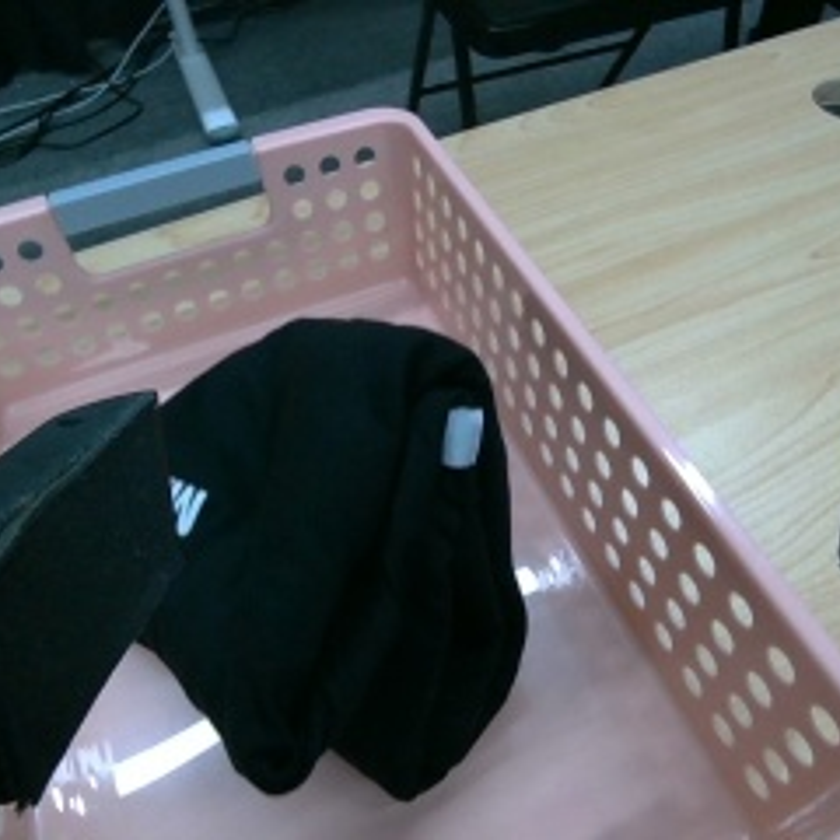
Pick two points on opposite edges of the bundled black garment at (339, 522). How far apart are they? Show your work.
Actual span ≈ 11.0 cm
Edges: (328, 750), (350, 320)
Span in the image = sqrt((350 - 328)^2 + (750 - 320)^2) = 431 px
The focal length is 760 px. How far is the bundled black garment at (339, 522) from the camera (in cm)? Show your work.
Depth = focal length * actual span / span in the image = 760 * 11.0 / 431 = 19.4 cm
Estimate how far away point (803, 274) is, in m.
0.360
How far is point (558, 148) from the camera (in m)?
0.436
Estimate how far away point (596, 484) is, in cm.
24.1
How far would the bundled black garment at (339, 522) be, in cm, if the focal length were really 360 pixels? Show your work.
Depth = focal length * actual span / span in the image = 360 * 11.0 / 431 = 9.2 cm
